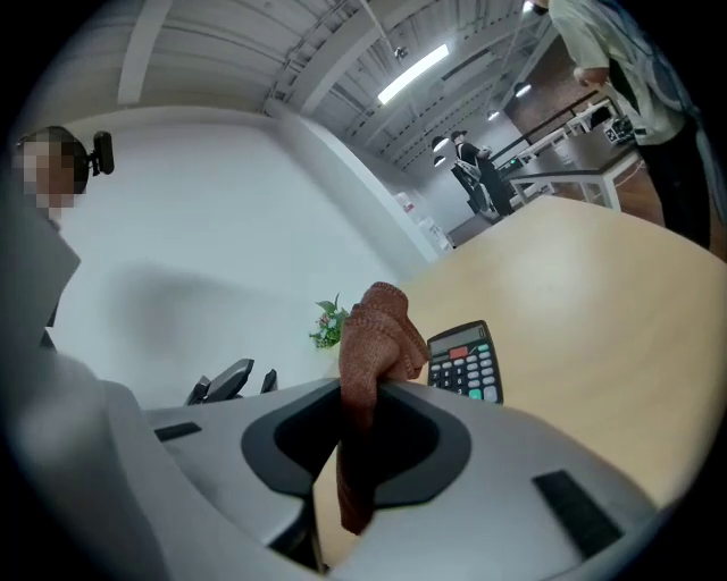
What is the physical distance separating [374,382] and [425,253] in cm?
147.4

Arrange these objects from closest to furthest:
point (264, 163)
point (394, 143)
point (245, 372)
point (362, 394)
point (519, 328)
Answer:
point (362, 394), point (245, 372), point (519, 328), point (264, 163), point (394, 143)

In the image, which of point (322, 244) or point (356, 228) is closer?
point (322, 244)

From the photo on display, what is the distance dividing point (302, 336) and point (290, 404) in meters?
0.62

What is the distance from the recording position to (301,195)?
3.456 ft

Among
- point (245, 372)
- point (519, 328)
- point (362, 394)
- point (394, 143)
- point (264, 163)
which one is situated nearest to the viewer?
point (362, 394)

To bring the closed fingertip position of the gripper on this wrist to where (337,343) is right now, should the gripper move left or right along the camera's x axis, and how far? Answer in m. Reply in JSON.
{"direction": "left", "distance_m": 0.084}

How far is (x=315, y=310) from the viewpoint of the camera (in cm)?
73.2

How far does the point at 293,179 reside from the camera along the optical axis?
107.5 cm

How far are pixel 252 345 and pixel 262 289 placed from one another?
21.7cm

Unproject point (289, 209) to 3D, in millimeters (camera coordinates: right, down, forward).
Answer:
(-442, -475, 911)

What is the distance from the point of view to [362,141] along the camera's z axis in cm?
292.7

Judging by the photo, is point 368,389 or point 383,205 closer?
point 368,389

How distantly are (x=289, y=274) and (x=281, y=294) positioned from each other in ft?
0.37

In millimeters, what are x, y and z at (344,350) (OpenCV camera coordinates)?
(-11, 36, 97)

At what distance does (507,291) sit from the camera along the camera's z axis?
0.32 metres

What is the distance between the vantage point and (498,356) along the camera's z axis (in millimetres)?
226

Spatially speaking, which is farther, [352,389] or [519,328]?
[519,328]

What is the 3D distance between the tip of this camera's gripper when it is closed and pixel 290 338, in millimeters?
572

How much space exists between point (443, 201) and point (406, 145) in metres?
1.92

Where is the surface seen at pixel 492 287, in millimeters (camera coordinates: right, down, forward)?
(323, -4, 369)

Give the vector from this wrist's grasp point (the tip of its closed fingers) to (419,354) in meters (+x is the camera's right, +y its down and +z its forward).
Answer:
(0.045, -0.008, 0.003)

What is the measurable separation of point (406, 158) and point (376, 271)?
16.233 feet

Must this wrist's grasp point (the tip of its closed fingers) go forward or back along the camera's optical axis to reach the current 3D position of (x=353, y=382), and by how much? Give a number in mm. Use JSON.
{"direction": "back", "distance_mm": 19}

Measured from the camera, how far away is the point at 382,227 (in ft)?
4.41

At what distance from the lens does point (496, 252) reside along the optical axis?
46.8 centimetres

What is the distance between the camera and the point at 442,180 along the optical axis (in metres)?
4.23
